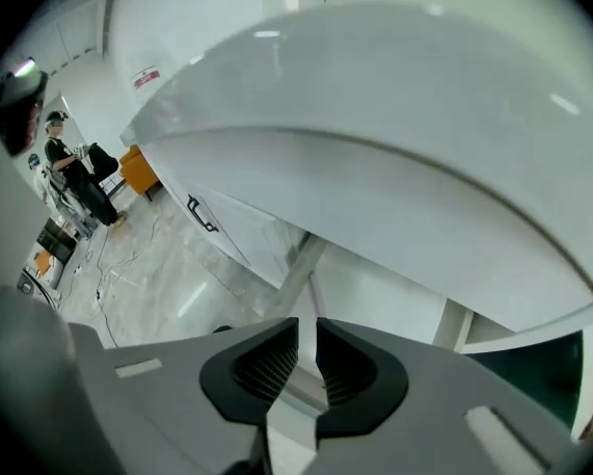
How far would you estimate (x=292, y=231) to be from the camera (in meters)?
0.214

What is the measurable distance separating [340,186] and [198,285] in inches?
38.34

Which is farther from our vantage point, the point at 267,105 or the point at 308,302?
the point at 308,302

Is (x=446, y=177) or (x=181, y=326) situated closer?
(x=446, y=177)

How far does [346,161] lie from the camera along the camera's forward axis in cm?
7.5

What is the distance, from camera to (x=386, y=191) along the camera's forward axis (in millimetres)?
74

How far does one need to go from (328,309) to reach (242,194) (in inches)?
7.90

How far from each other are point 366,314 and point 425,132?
234mm

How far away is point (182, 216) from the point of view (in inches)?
47.20

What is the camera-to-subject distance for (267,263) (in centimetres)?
35.4

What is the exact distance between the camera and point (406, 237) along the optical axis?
0.087 m

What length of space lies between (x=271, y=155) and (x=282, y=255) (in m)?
0.165

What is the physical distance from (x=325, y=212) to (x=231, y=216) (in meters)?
0.204

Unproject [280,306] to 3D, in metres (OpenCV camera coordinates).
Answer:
(-0.021, 0.088, 0.191)

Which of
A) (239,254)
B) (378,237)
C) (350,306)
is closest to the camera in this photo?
(378,237)

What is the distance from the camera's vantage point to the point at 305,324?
0.222 meters

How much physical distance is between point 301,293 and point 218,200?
0.671ft

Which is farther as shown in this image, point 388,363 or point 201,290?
point 201,290

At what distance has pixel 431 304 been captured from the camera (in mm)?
179

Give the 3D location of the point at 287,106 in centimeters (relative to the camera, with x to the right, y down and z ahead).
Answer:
(-0.6, -6.6, 6.6)

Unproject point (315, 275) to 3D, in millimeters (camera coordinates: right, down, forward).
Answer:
(30, 63, 249)

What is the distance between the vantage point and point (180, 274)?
86.1 centimetres

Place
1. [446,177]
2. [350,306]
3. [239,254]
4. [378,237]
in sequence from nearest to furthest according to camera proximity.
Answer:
[446,177]
[378,237]
[350,306]
[239,254]
